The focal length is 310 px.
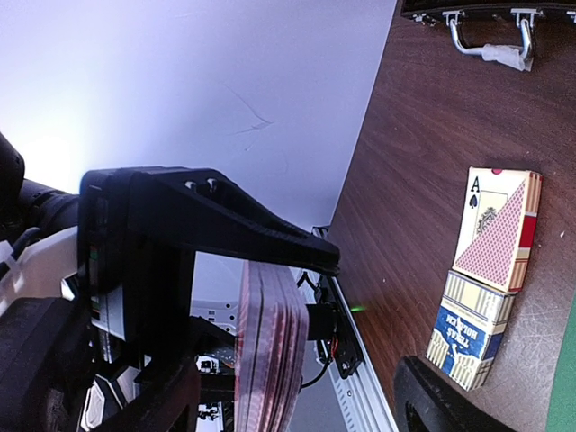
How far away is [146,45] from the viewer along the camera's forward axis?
0.405 m

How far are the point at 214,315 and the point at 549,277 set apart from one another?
15.30 inches

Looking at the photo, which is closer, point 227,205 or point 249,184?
point 227,205

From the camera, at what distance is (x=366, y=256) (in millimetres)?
435

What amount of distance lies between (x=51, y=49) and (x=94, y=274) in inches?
21.11

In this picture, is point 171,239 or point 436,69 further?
point 436,69

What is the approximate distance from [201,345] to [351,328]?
34.7cm

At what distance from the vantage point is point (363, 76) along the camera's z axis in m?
0.472

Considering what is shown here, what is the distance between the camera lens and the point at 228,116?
0.498 meters

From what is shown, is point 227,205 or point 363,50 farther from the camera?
point 363,50

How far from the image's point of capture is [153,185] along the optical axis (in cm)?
9.5

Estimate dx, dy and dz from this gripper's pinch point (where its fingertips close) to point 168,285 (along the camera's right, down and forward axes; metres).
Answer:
(-0.064, -0.018, 0.051)

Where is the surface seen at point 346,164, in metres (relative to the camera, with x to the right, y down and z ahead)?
(0.102, -0.095, 0.575)

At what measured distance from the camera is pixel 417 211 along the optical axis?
0.332 m

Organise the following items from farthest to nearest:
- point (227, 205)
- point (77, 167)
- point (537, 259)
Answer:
point (77, 167), point (537, 259), point (227, 205)

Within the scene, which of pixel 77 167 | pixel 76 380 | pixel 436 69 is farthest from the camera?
pixel 77 167

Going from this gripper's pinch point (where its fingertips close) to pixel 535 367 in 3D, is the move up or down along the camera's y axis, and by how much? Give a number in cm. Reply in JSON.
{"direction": "down", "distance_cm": 6.0}

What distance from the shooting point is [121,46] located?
39.6cm

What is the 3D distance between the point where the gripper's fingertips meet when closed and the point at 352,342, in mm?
369

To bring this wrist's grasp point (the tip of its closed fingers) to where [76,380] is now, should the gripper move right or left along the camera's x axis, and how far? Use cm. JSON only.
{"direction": "left", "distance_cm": 6.7}

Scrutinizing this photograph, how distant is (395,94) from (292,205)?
1.014ft

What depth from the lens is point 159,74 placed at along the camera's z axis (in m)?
0.437

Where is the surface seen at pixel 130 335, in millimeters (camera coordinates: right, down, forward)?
(-66, 50, 107)

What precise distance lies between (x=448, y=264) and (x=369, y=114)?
0.279m

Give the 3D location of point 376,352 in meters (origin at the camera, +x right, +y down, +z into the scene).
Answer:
(0.114, 0.187, 0.374)

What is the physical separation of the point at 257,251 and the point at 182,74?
450 millimetres

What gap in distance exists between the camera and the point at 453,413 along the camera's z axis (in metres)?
0.055
